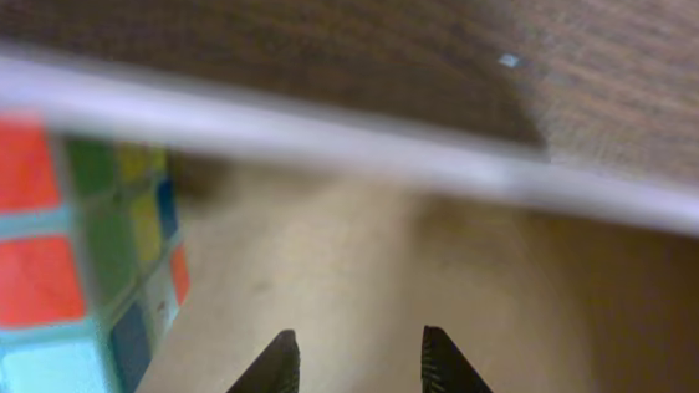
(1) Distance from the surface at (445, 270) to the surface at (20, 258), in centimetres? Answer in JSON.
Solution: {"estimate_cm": 11.6}
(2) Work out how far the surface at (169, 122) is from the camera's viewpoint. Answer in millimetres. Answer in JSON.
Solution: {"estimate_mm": 116}
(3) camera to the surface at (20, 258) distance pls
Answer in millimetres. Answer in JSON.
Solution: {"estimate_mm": 62}
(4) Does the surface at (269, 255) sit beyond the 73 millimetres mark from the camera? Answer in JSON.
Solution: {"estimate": true}
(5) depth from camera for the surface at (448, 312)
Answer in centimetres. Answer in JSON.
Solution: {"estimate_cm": 14.4}
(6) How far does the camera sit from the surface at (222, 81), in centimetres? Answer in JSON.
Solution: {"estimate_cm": 11.7}
